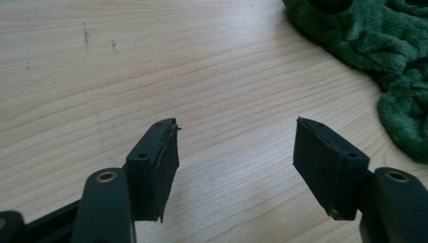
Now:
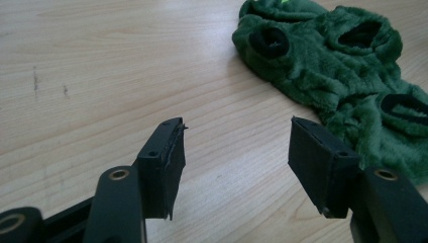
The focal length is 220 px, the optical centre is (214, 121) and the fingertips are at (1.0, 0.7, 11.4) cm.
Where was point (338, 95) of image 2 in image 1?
[406, 57]
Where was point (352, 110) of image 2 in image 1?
[421, 75]
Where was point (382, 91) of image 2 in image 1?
out of view
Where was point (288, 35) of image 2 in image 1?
out of view
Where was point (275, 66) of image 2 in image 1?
[332, 24]
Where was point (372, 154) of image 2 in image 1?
out of view
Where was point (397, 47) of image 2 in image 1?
out of view
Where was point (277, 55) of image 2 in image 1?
[338, 10]
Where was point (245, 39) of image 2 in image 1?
out of view
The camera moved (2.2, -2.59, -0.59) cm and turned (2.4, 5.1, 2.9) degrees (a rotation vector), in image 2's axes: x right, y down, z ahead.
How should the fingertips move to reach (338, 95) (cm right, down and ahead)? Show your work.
Match in image 1: (406, 57)
Lens distortion: small
Without the rotation = (406, 57) rotated by (-2.4, -5.1, -2.9) degrees = (369, 62)
Parallax in y = 62 − 95 = -33 px
Pixels from centre = 62 − 121 = -59 px
Depth = (focal length × move down − pixels from centre × move ahead) ÷ parallax = (220 × (-2.59) − (-59) × (-0.59)) ÷ (-33) = (-569.8 − 34.81) ÷ (-33) = -604.61 ÷ (-33) = 18.3 cm
Right of the camera = (x − centre x) × depth ÷ focal length = (338 − 214) × 18.3 ÷ 220 = 10.3 cm
Down from the camera = (y − centre y) × depth ÷ focal length = (95 − 121) × 18.3 ÷ 220 = -2.2 cm
Offset = (right, down, depth) − fingertips = (10.3, -2.2, 18.3) − (1.0, 0.7, 11.4) = (9.3, -2.9, 6.9) cm
Is that point where the fingertips would close? no
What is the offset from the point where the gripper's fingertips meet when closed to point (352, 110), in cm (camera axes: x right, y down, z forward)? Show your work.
Match in image 1: (421, 75)
Lens distortion: small
Without the rotation = (421, 75) rotated by (-2.4, -5.1, -2.9) degrees = (383, 78)
Parallax in y = 78 − 110 = -32 px
Pixels from centre = 78 − 121 = -43 px
Depth = (focal length × move down − pixels from centre × move ahead) ÷ parallax = (220 × (-2.59) − (-43) × (-0.59)) ÷ (-32) = (-569.8 − 25.37) ÷ (-32) = -595.17 ÷ (-32) = 18.6 cm
Right of the camera = (x − centre x) × depth ÷ focal length = (352 − 214) × 18.6 ÷ 220 = 11.7 cm
Down from the camera = (y − centre y) × depth ÷ focal length = (110 − 121) × 18.6 ÷ 220 = -0.9 cm
Offset = (right, down, depth) − fingertips = (11.7, -0.9, 18.6) − (1.0, 0.7, 11.4) = (10.7, -1.6, 7.2) cm
Is that point where the fingertips would close? no
